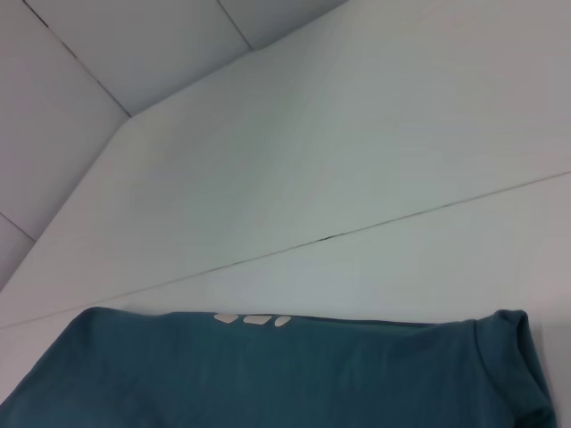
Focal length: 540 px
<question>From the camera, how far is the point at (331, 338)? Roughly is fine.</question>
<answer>about 41 cm</answer>
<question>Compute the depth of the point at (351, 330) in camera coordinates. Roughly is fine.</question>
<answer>about 40 cm</answer>
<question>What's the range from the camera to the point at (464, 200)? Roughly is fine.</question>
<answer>about 43 cm</answer>
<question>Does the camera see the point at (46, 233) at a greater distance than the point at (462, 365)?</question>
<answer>yes</answer>
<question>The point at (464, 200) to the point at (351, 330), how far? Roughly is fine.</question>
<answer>about 14 cm</answer>
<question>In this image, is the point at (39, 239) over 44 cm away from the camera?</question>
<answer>yes</answer>
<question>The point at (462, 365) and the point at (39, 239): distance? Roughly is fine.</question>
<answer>about 91 cm</answer>
